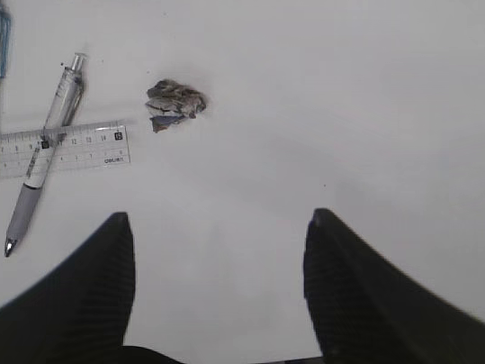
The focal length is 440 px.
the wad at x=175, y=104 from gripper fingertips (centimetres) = 16.1
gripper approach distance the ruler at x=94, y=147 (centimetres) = 16.4
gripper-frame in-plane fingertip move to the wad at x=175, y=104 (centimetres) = 2.3 to the left, then 2.5 down
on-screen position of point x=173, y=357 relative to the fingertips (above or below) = below
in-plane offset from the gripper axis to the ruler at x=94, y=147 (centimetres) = 7.8 to the left, then 5.7 down
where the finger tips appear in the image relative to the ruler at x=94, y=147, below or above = below
